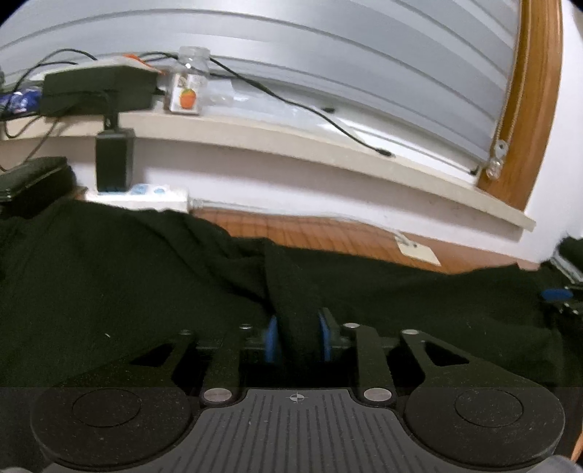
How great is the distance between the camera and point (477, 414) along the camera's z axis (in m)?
0.045

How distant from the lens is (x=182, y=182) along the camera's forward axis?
336mm

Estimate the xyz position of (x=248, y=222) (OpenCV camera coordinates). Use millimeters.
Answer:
(-60, -33, 327)

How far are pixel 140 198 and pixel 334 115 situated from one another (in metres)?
0.325

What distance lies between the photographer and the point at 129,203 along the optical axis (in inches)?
9.85

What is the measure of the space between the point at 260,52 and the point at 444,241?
1.493ft

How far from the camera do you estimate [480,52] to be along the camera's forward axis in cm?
34.9

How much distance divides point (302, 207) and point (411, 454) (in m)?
0.363

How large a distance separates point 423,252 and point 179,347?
1.276ft

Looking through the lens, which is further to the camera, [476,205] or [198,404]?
[476,205]

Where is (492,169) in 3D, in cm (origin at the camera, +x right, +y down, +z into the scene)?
(42.1, -17.5, 46.7)

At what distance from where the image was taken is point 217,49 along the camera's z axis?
309mm

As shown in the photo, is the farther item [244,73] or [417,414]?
[244,73]

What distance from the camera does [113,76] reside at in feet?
0.664

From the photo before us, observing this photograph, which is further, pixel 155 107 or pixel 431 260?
pixel 431 260

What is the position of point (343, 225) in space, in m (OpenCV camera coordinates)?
(0.064, -0.035, 0.391)

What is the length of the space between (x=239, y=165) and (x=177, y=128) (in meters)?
0.100

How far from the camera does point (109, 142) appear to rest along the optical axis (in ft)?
0.709

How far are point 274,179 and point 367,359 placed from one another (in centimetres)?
31.6

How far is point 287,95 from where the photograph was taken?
14.70 inches

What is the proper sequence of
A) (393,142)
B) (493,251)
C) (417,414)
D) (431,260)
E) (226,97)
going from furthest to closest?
(493,251), (393,142), (431,260), (226,97), (417,414)

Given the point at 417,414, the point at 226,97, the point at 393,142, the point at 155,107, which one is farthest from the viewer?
the point at 393,142

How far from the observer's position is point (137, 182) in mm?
321
